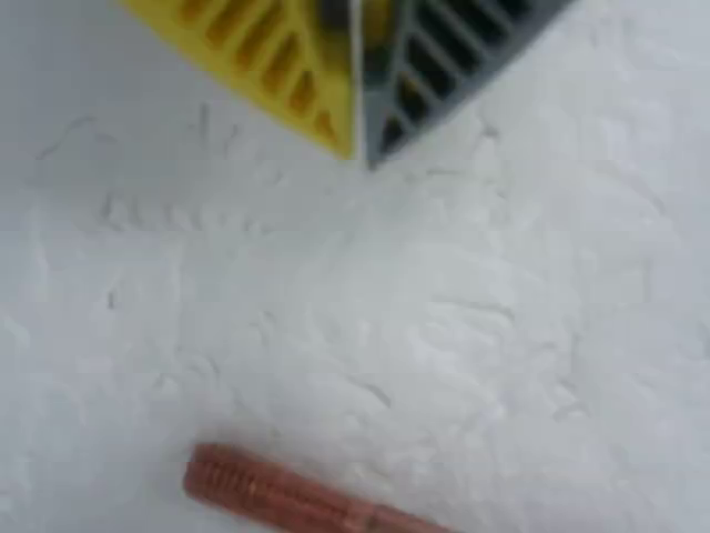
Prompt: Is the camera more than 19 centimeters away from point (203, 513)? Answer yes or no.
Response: no

